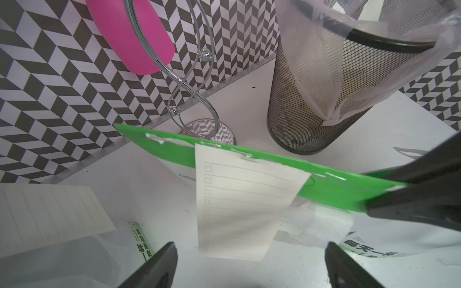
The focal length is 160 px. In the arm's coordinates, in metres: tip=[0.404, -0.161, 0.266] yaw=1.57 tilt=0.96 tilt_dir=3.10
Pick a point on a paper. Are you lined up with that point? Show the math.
Paper: pixel (72, 209)
Spot straight below the gripper: (237, 247)
Error right in the picture ≈ -0.168 m
Error up in the picture ≈ 0.031 m
Picture right, in the arm's axes = (cos(yaw), sin(yaw)) = (cos(1.57), sin(1.57)) = (0.001, 1.000)
Picture up, in the arm's axes = (-sin(yaw), cos(yaw)) = (-1.000, 0.001)
Move = error right · picture right + error up · picture up = -0.168 · (0.001, 1.000) + 0.031 · (-1.000, 0.001) = (-0.031, -0.168) m
New position = tip + move = (0.404, -0.161) + (-0.031, -0.168) = (0.373, -0.329) m
Distance to move = √((-0.031)² + (-0.168)²) = 0.171 m
Lined up (within 0.02 m)? 0.171 ≥ 0.02, so no
